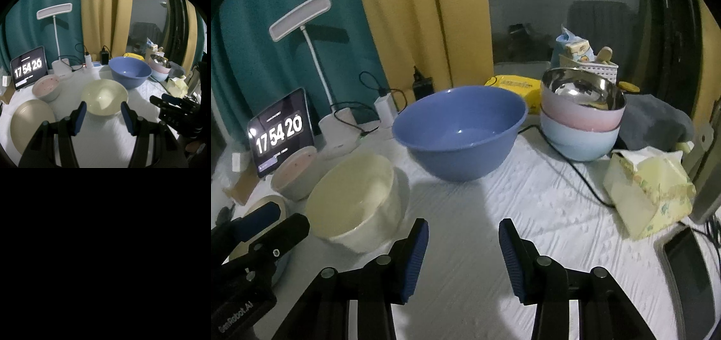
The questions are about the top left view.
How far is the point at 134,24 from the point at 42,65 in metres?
0.830

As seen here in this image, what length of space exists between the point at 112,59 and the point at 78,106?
0.704 feet

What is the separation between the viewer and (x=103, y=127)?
18.2 centimetres

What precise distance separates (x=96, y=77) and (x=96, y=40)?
18.4 cm

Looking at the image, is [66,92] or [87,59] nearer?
[66,92]

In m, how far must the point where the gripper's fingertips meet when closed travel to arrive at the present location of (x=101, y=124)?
0.094

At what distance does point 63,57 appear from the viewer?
14.39 inches

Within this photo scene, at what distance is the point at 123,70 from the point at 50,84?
1.042 feet

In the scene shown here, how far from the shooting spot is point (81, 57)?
42.9cm

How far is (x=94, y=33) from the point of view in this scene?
0.318m

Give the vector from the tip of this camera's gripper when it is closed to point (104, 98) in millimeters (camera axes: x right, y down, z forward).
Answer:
(4, 16, 127)

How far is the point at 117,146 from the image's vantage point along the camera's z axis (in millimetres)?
141

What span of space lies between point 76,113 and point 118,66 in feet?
0.919

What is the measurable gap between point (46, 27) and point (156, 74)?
541mm

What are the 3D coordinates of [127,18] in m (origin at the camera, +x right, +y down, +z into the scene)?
(0.122, -0.322, 0.279)

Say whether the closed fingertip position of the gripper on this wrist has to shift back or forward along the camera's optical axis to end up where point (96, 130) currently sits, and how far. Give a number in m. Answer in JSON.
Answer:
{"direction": "forward", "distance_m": 0.044}

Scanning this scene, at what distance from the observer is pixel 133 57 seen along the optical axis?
1.053ft

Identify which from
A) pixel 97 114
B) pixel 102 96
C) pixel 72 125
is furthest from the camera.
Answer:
pixel 102 96

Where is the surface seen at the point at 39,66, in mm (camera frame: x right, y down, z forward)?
(-321, -83, 299)

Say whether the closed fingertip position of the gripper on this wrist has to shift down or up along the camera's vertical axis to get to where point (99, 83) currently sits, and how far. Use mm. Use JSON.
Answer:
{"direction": "up", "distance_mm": 34}

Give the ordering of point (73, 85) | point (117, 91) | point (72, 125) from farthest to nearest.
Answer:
point (73, 85)
point (117, 91)
point (72, 125)

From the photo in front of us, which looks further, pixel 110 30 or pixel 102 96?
pixel 110 30

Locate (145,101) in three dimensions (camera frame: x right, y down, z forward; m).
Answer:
(0.147, 0.064, 0.242)

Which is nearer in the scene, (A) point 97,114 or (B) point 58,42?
(A) point 97,114

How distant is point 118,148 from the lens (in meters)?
0.136

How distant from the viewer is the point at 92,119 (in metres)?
0.202

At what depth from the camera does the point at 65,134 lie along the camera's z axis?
0.051 metres
